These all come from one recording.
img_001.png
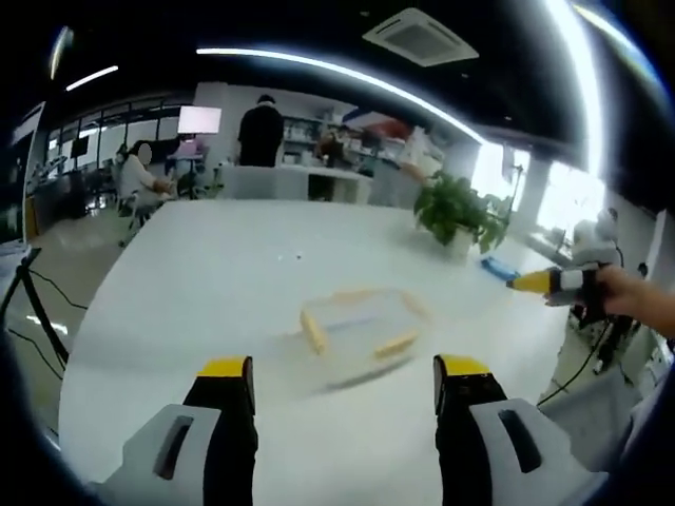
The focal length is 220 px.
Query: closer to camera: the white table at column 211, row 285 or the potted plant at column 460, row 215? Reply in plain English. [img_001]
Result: Closer: the white table
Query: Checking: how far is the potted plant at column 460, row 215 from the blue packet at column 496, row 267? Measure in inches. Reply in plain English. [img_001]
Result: approx 10.5 inches
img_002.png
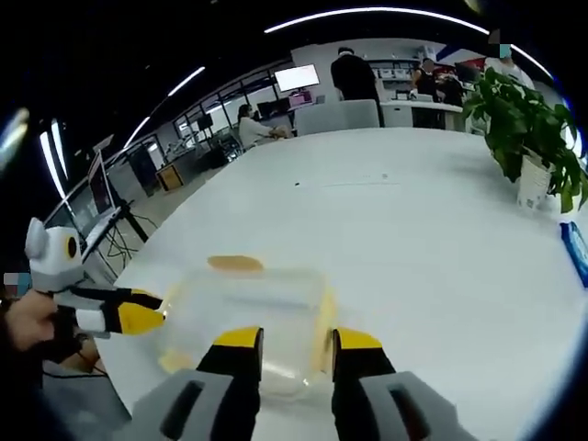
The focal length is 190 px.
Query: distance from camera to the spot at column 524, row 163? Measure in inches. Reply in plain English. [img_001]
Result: It's 122.7 inches away.
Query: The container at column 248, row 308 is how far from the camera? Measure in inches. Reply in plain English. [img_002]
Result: Maybe 8.2 inches.
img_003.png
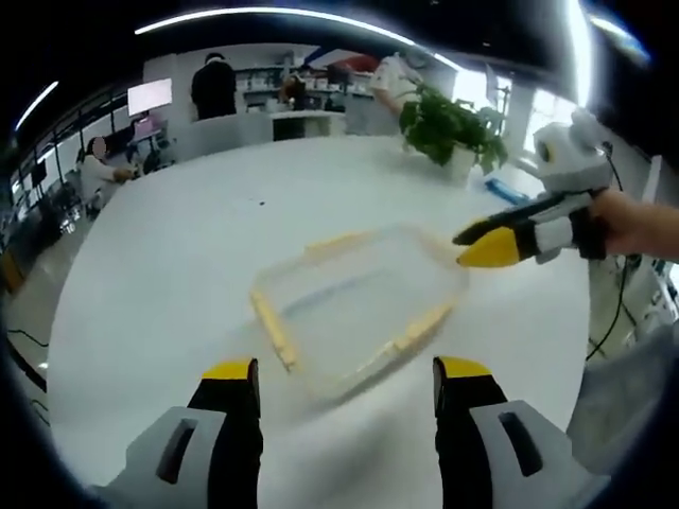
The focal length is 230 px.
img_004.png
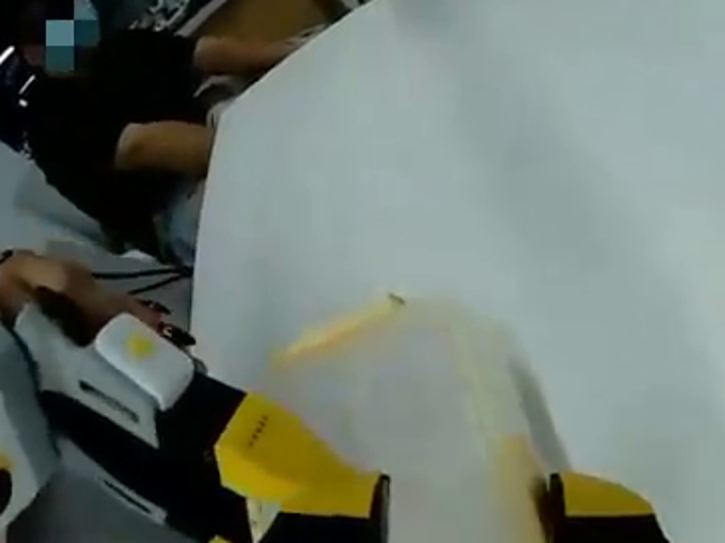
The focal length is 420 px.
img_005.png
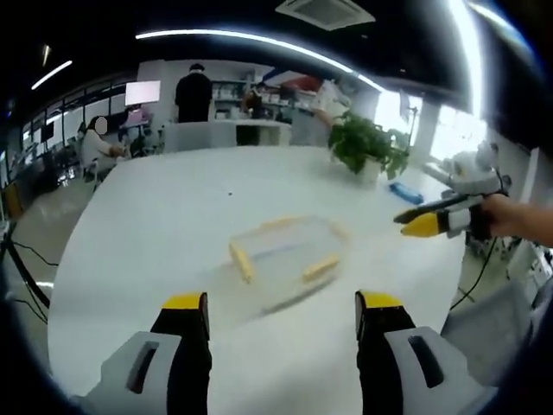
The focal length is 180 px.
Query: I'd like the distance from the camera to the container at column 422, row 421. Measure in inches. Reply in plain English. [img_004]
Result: 7.8 inches from the camera.
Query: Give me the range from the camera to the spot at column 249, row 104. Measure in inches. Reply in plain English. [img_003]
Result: I'd say 114.8 inches.
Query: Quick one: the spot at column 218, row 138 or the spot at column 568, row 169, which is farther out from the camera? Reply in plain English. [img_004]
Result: It would be the spot at column 218, row 138.
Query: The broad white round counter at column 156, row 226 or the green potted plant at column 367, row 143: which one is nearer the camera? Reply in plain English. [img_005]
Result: the broad white round counter
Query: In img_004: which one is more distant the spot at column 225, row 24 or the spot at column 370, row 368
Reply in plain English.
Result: The farther one is the spot at column 225, row 24.
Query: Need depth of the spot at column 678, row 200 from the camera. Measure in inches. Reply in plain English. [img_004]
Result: Roughly 6.3 inches.
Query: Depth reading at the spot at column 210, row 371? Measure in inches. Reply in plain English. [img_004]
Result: Looks like 12.4 inches.
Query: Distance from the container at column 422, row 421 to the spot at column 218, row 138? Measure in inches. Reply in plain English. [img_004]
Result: Roughly 17.4 inches in a straight line.
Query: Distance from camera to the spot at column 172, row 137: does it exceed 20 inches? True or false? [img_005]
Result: True
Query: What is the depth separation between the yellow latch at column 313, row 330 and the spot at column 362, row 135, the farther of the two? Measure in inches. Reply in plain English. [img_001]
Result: 135.4 inches more distance.
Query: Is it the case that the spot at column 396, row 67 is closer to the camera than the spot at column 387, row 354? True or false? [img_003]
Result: False
